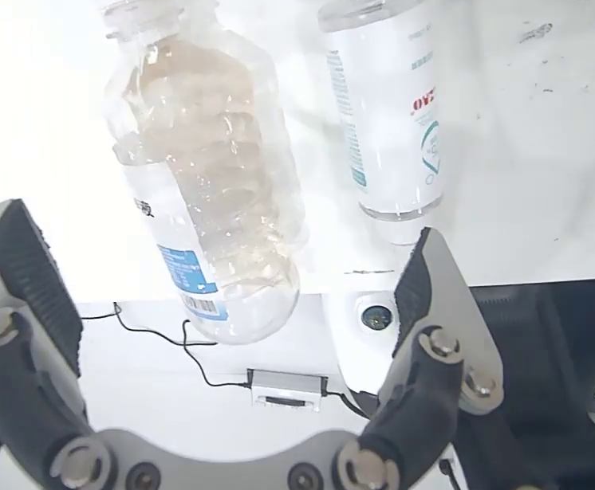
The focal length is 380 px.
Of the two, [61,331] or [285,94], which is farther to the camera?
[285,94]

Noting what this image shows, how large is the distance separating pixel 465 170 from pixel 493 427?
0.15 metres

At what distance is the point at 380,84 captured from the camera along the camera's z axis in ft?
0.47

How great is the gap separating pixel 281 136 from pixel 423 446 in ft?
0.51

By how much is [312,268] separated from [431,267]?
14.3 cm

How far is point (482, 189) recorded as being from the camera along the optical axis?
0.707 ft

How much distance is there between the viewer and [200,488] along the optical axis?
0.06 metres

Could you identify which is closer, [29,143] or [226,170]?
[226,170]

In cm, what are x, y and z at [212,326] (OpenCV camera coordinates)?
(-4.3, 4.1, 19.2)

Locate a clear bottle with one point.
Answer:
(201, 170)

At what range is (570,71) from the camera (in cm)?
17.6

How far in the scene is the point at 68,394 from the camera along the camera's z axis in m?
0.08

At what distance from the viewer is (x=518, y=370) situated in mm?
698

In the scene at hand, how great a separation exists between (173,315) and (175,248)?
114.2 cm

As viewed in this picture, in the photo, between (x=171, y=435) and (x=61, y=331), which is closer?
(x=61, y=331)

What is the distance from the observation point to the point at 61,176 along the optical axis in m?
0.21

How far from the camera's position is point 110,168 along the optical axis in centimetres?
21.0

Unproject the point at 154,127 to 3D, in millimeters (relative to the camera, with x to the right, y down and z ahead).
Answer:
(-53, -44, 134)
